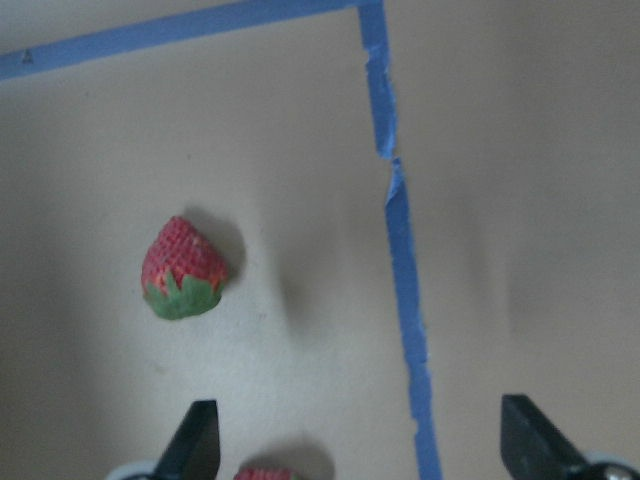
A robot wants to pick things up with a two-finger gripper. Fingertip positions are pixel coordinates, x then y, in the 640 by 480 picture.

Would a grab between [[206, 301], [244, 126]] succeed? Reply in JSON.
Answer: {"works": false, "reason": "finger_hits_object"}

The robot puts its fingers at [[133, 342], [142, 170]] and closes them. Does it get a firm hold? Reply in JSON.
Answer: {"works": false, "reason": "slips"}

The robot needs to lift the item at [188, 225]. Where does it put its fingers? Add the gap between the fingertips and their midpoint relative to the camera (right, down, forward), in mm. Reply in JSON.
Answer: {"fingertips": [[129, 268], [252, 258]], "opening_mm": 51, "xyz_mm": [-52, 9, 186]}

